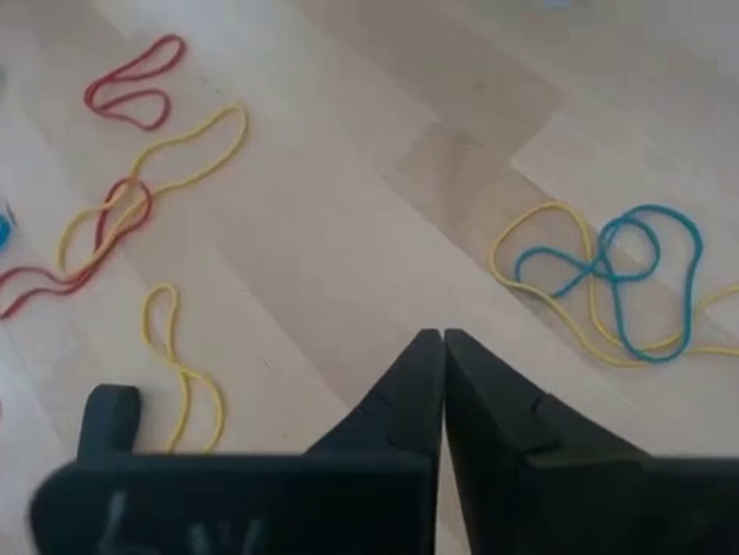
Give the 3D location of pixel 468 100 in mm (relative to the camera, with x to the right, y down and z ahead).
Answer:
(53, -94, 263)

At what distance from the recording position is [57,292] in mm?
326

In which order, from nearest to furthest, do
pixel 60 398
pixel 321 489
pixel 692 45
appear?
pixel 321 489 → pixel 692 45 → pixel 60 398

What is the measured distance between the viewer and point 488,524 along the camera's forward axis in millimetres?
78

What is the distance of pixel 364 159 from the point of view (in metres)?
0.276

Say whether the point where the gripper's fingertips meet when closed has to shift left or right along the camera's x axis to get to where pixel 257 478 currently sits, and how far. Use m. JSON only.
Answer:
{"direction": "left", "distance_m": 0.024}

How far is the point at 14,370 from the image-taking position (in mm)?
321

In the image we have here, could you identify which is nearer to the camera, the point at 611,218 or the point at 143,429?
the point at 611,218

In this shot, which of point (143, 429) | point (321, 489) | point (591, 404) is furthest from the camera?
point (143, 429)

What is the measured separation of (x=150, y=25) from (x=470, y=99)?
254 millimetres

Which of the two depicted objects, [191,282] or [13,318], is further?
[13,318]

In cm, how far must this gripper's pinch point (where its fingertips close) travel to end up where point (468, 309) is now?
12.9

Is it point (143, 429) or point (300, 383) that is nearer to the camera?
point (300, 383)

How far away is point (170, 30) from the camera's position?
1.181 ft

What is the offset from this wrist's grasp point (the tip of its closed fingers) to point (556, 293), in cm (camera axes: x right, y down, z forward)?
(6.8, -1.1, 11.2)

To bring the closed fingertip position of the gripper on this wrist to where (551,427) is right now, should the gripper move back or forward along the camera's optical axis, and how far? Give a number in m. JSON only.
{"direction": "back", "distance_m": 0.043}

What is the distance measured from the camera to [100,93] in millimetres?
366

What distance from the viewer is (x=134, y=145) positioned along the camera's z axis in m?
0.340

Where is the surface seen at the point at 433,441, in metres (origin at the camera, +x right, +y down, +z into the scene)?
(0.008, 0.021, 0.063)

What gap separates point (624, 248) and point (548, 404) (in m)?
0.171

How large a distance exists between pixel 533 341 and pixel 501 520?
6.21 inches

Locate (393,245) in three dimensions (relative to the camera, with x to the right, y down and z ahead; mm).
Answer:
(13, -16, 256)

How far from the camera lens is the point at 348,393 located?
0.798ft

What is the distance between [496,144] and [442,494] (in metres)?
0.169

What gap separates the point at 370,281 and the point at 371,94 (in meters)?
0.111

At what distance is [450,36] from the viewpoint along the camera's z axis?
0.278m
